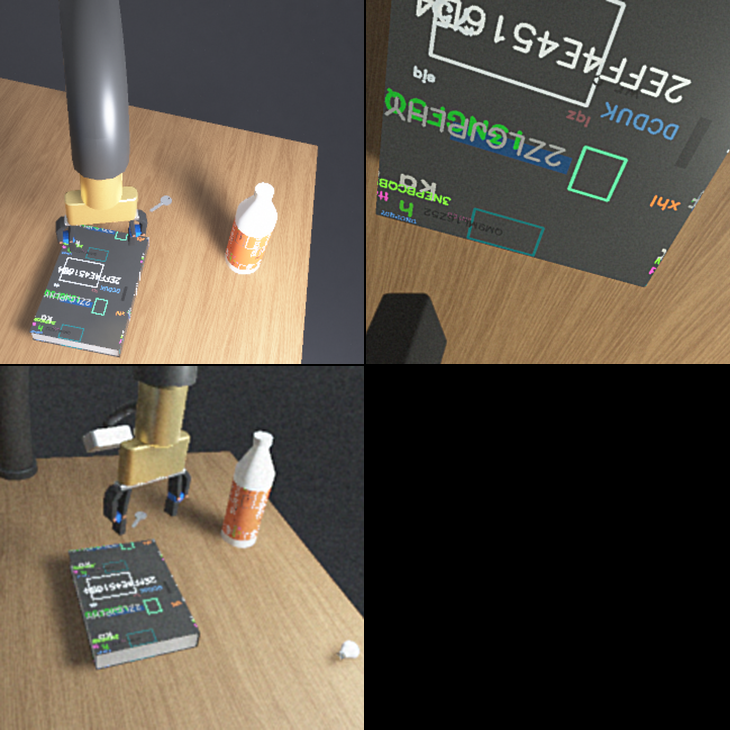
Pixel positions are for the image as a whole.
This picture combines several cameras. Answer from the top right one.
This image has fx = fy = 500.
Operator: What's the distance from my viewpoint to the book near x=571, y=118?
[a] 0.111 metres
[b] 0.219 metres
Robot: b
Operator: What's the distance from my viewpoint to point x=448, y=23?
[a] 0.201 metres
[b] 0.137 metres
[c] 0.295 metres
Robot: a
Operator: What's the distance from my viewpoint to point x=542, y=178?
[a] 0.058 metres
[b] 0.118 metres
[c] 0.242 metres
[d] 0.028 metres
Robot: c
Operator: What's the distance from my viewpoint to point x=704, y=329?
[a] 0.212 metres
[b] 0.349 metres
Robot: b
Operator: What's the distance from my viewpoint to point x=400, y=23?
[a] 0.204 metres
[b] 0.337 metres
Robot: a
Operator: What's the distance from my viewpoint to point x=669, y=119?
[a] 0.551 metres
[b] 0.212 metres
[c] 0.342 metres
Robot: b
